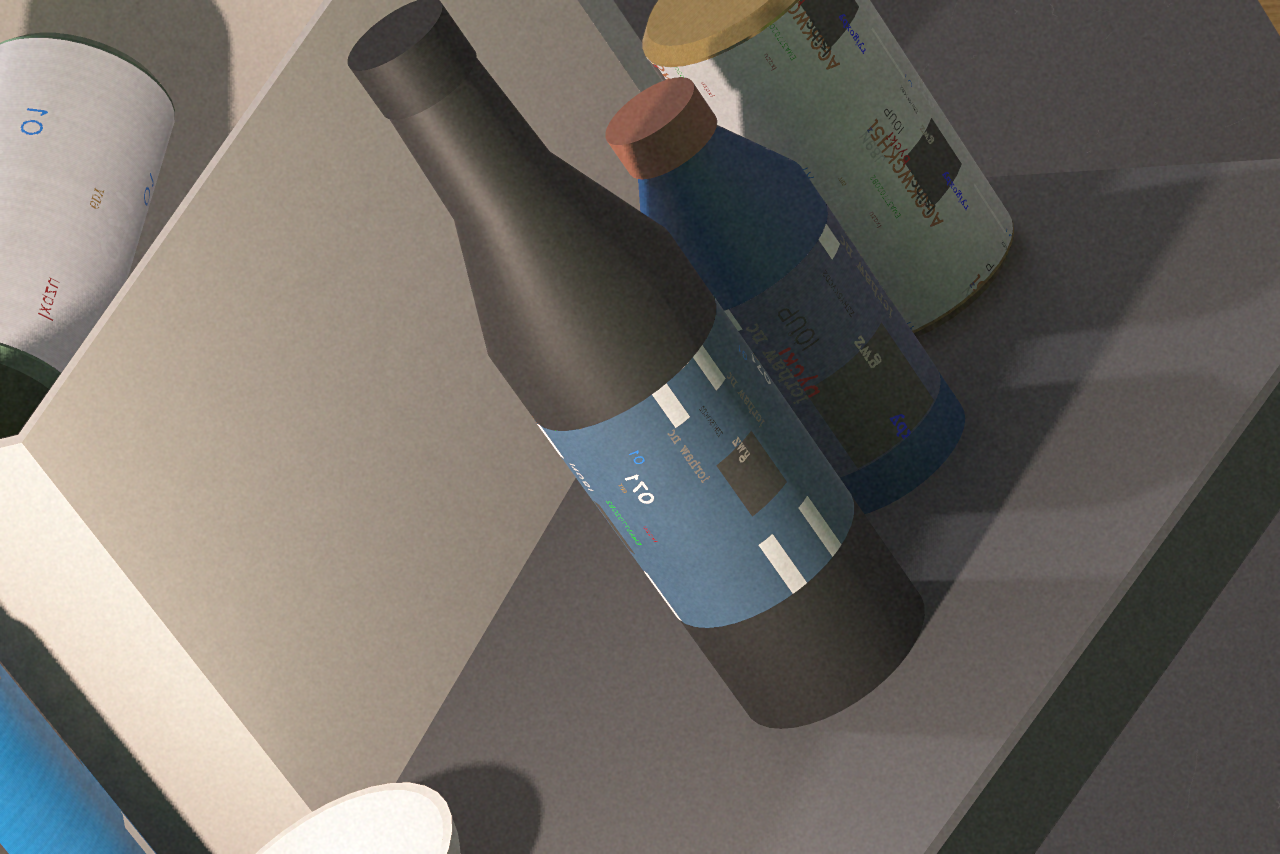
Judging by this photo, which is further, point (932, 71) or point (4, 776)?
point (932, 71)

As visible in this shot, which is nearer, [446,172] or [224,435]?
[446,172]

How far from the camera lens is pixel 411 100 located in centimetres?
133.3

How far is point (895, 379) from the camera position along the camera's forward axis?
147.8 cm

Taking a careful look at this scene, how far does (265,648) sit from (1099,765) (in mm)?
1576

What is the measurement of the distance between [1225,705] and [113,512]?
162.1cm

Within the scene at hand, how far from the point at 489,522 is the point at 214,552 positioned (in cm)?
12.4

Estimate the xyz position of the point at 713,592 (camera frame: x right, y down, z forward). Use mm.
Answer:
(20, 46, 1396)

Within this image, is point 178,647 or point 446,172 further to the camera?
point 178,647

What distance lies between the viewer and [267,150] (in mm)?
1526

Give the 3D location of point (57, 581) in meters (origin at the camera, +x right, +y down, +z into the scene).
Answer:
(-0.169, 0.045, 1.465)

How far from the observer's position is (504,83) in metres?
1.617

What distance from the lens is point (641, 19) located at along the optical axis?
4239 millimetres

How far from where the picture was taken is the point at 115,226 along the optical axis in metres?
1.616

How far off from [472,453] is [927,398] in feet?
0.537

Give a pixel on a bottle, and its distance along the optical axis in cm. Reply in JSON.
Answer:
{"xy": [792, 291], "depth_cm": 145.5}

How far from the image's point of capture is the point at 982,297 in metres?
1.556

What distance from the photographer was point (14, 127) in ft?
5.298
